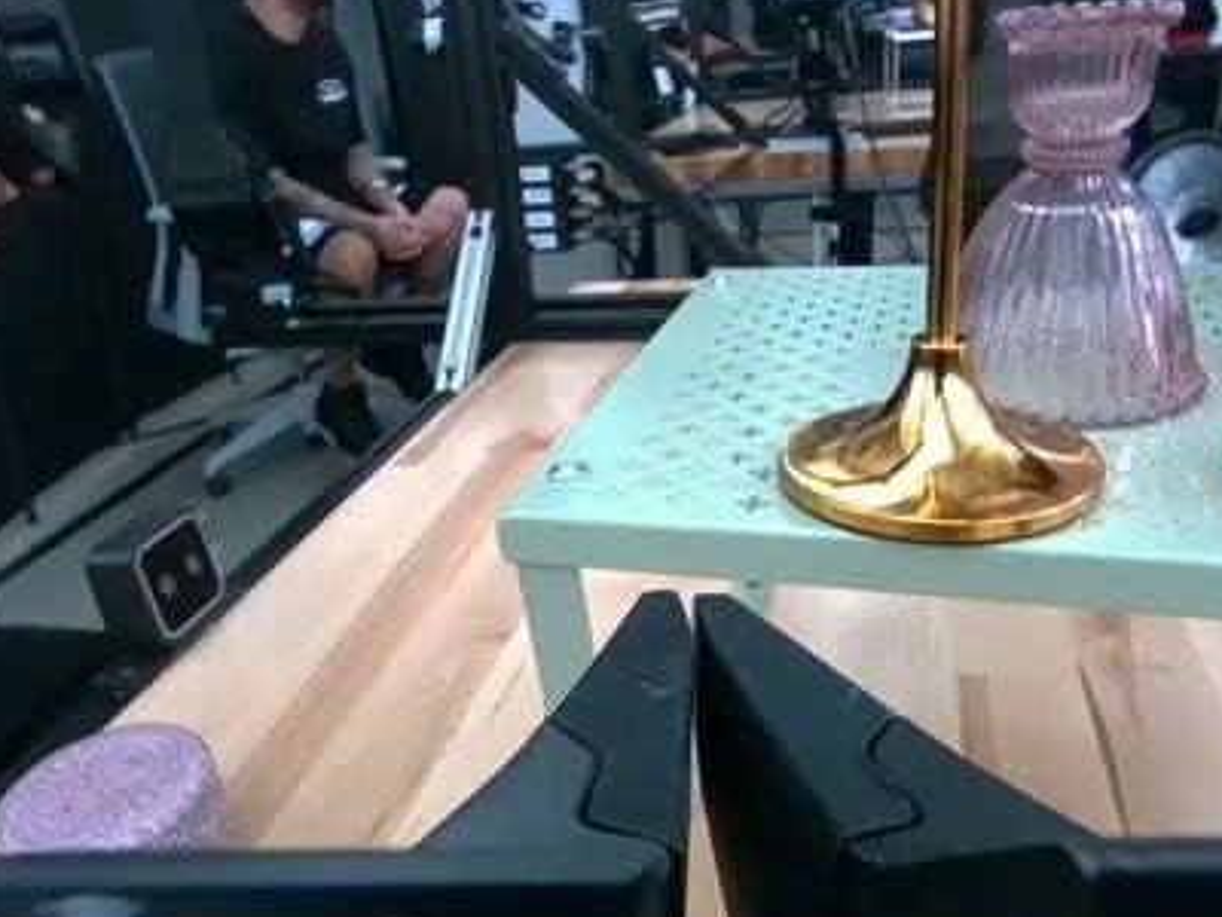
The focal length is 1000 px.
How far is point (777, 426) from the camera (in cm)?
24.6
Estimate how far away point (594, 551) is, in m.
0.214
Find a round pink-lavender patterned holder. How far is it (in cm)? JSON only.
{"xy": [117, 793], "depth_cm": 28.7}
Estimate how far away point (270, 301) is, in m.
0.868
